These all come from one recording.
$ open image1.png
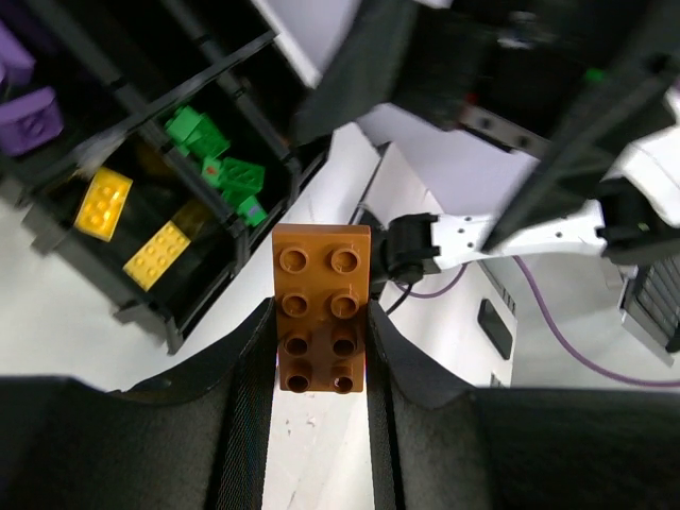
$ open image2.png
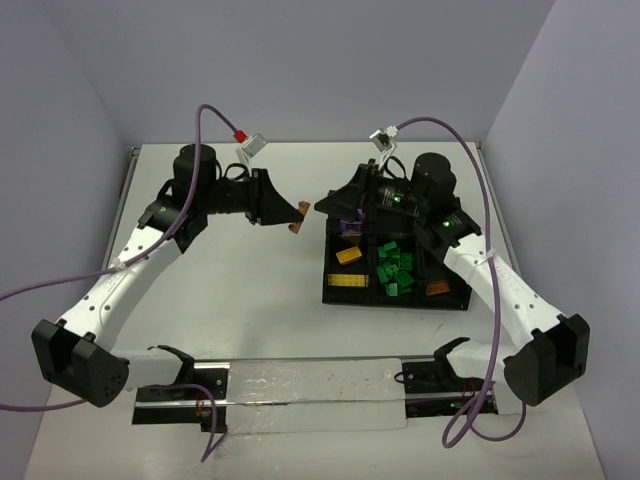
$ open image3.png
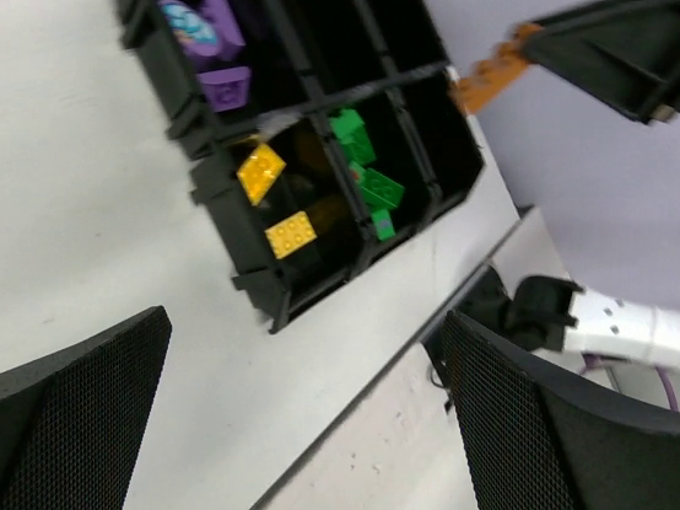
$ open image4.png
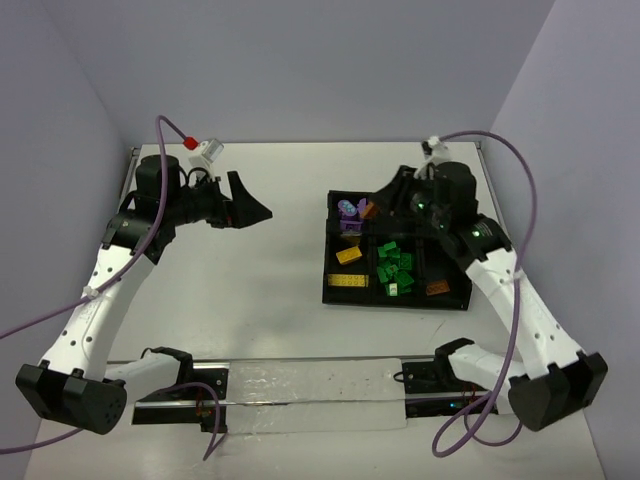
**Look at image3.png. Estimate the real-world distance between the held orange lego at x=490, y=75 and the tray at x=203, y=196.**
Roughly 256 mm.

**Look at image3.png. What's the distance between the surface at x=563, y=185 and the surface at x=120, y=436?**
Roughly 808 mm.

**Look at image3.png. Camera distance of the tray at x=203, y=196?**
Roughly 425 mm.

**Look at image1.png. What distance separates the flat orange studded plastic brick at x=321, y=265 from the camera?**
Roughly 131 mm.

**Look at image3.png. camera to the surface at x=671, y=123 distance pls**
Roughly 655 mm.

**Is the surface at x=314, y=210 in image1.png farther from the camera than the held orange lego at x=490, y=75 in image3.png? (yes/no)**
Yes.

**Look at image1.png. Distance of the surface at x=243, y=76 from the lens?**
Roughly 548 mm.

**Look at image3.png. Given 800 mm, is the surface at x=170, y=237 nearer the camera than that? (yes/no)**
Yes.

